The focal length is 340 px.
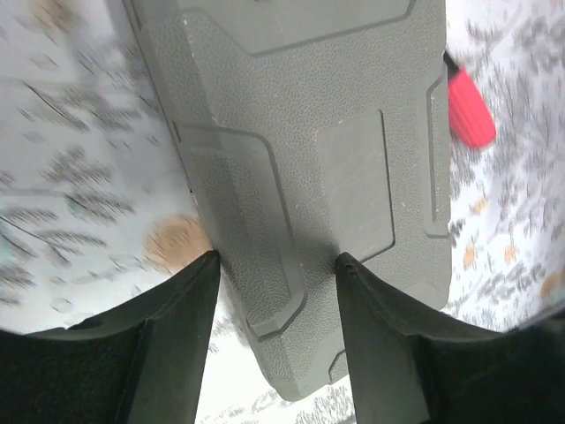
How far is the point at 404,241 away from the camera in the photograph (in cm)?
16.6

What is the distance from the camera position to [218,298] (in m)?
0.18

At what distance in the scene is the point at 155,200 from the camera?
0.504ft

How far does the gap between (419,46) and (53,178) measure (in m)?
0.16

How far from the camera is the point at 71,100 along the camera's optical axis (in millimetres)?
129

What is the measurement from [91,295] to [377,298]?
12.8 cm

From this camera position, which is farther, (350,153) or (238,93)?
(350,153)

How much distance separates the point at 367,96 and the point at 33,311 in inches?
6.46

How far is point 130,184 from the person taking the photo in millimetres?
147

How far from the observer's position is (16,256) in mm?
136

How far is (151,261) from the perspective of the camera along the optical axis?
0.528 ft

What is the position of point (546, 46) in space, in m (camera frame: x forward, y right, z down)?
(0.242, 0.186, -0.121)

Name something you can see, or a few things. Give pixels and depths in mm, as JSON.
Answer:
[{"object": "grey plastic case", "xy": [309, 132], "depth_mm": 125}]

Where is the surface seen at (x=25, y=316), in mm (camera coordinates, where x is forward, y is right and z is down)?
(144, -110, 42)

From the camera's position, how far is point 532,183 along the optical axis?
288 mm

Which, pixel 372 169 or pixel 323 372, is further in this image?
pixel 323 372

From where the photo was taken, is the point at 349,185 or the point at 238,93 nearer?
the point at 238,93

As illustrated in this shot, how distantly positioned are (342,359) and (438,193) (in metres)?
0.10
